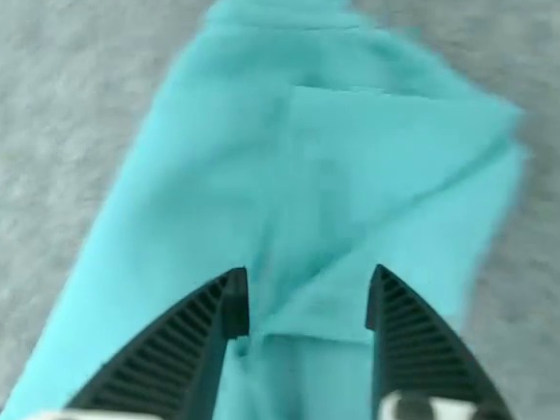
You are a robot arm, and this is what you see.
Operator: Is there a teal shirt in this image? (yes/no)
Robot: yes
